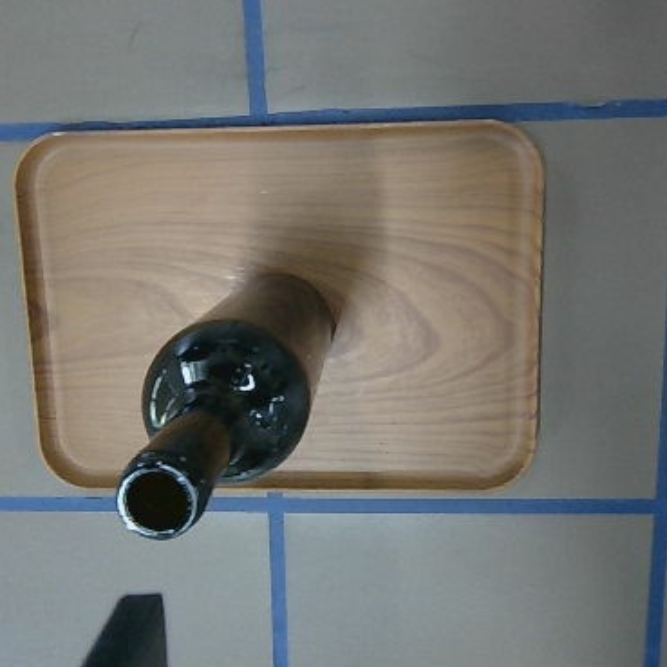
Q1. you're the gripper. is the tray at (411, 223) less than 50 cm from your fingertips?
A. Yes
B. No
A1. A.

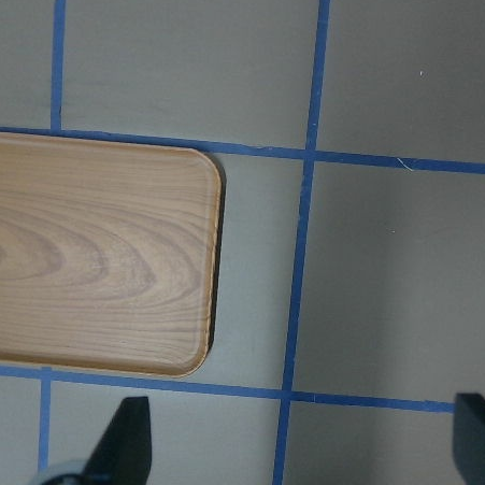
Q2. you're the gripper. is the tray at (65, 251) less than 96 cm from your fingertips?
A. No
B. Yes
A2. B.

